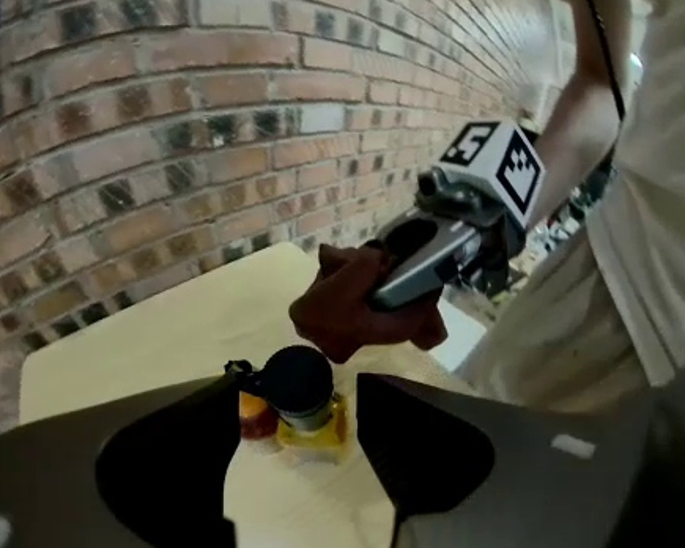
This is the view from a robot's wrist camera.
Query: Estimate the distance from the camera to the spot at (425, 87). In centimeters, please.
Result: 58.6
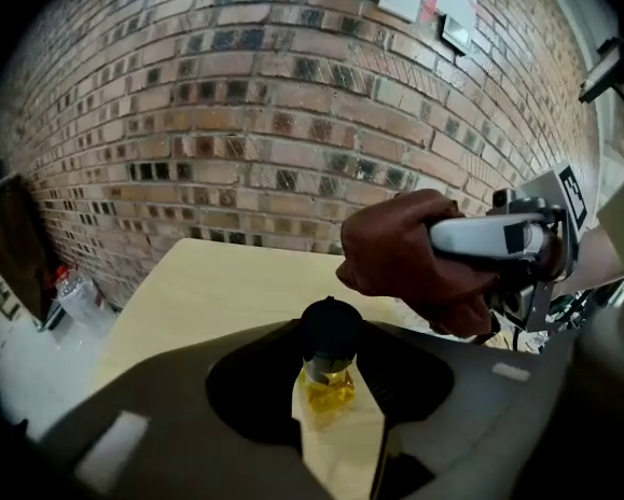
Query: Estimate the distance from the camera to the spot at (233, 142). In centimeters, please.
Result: 30.0
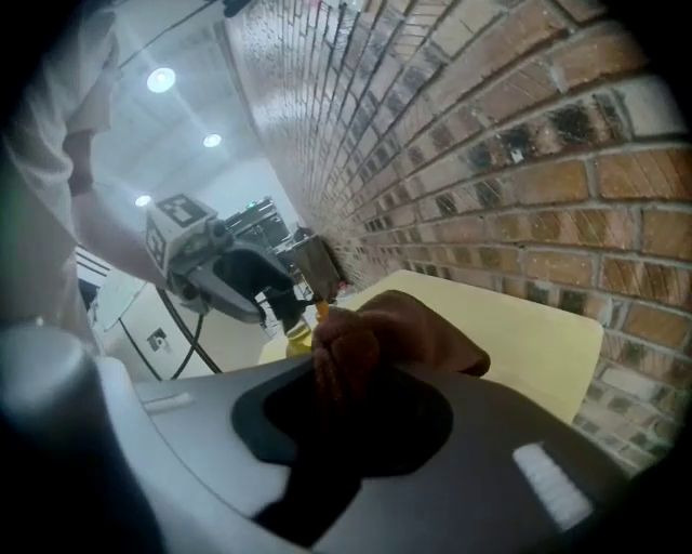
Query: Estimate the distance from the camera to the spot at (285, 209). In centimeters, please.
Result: 487.6
